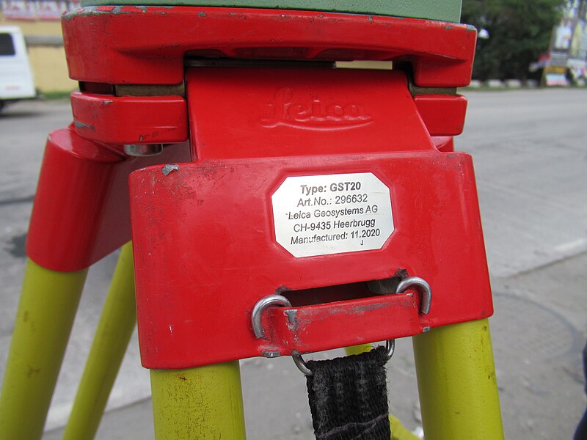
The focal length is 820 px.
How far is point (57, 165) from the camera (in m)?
0.365
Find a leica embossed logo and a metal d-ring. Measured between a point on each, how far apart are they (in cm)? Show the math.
Leica embossed logo: pixel (313, 114), depth ≈ 31.5 cm
Metal d-ring: pixel (309, 371), depth ≈ 29.3 cm
Difference in the image plane ≈ 9.5 cm
Depth difference = 31.5 - 29.3 = 2.2 cm
Distance = √(difference in the image plane² + depth difference²) = √(9.5² + 2.2²) = 9.8 cm
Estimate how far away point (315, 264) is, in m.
0.293
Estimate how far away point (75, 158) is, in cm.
35.9
